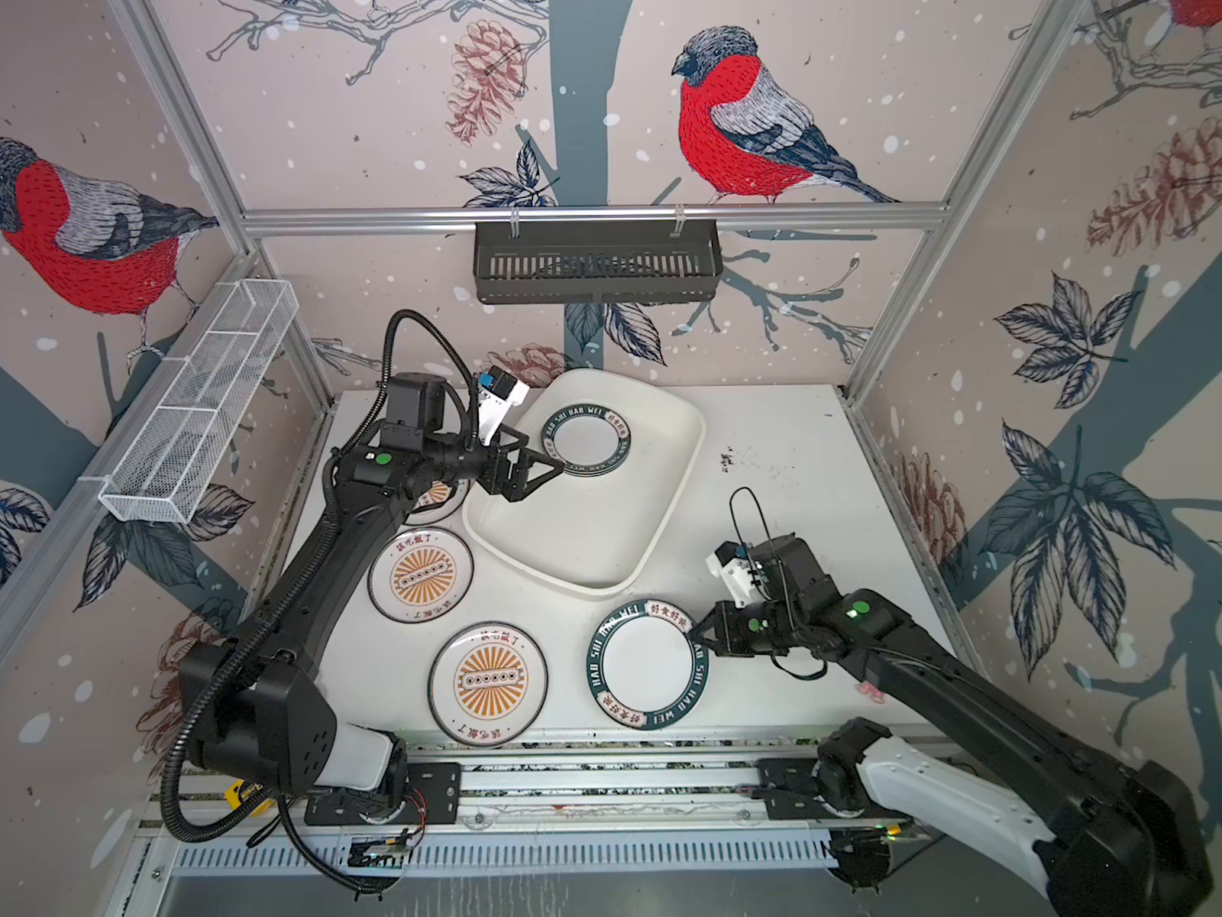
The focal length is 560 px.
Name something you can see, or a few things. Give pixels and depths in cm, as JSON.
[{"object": "black hanging wire basket", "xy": [545, 267], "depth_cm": 106.9}]
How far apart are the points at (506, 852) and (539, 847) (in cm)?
4.3
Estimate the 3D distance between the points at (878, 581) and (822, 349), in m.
0.504
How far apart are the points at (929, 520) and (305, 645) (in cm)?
105.7
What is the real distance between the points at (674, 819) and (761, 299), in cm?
90.0
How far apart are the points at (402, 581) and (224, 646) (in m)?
0.533
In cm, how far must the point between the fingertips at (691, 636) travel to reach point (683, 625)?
1.8
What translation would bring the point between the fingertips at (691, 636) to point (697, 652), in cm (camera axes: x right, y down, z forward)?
0.5, 1.7, -1.7
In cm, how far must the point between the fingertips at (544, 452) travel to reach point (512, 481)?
10.0
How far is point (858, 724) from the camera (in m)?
0.687
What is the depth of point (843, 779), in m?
0.653
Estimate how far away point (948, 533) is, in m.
0.971
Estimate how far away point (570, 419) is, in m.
1.160
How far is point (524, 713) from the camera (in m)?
0.812
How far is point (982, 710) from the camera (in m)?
0.474
